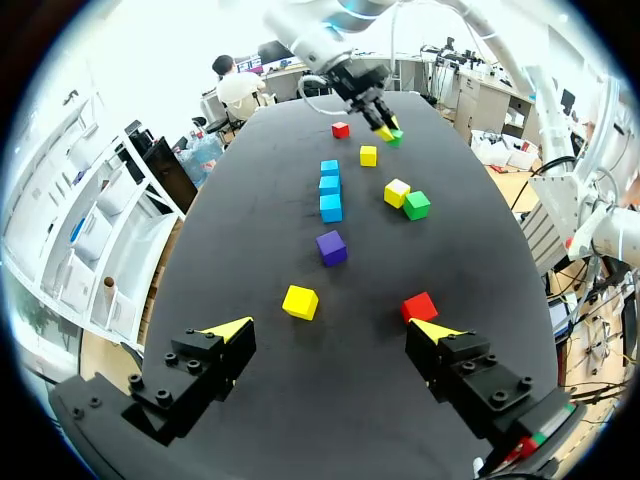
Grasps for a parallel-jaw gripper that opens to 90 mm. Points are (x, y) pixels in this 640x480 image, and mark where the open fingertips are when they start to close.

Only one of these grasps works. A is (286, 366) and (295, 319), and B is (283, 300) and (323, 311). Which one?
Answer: B

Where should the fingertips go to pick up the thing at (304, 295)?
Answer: [[299, 325], [305, 287]]

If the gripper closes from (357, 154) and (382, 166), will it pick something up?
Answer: Yes

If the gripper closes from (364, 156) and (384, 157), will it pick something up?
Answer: No

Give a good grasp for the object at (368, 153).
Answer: [[356, 159], [381, 160]]

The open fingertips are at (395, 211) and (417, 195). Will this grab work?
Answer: Yes

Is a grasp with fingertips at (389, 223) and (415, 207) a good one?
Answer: No

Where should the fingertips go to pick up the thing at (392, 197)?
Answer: [[381, 194], [431, 213]]

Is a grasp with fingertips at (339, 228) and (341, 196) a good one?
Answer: Yes

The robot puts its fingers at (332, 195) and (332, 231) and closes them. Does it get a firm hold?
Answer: Yes

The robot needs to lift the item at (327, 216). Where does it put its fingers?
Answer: [[316, 214], [348, 210]]

